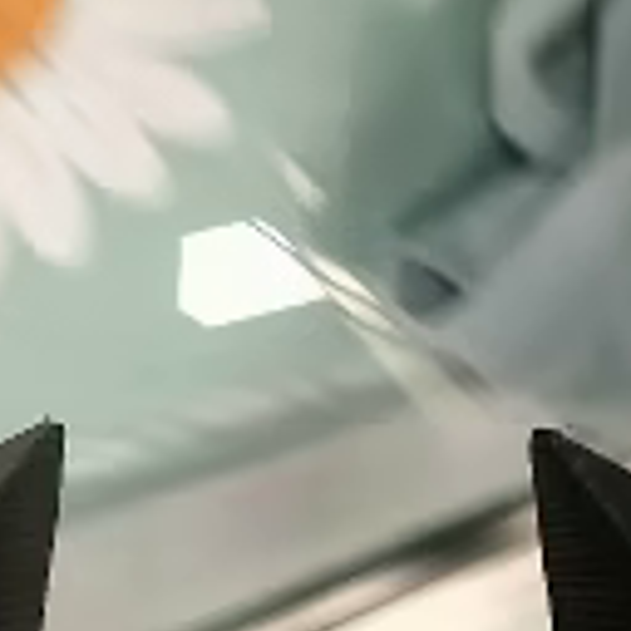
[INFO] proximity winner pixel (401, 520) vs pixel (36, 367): pixel (36, 367)
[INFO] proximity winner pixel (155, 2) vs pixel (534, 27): pixel (155, 2)
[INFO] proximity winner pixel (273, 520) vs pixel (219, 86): pixel (219, 86)
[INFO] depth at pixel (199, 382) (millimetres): 273
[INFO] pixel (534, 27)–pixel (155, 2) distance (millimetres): 93
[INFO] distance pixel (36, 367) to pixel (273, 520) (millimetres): 87
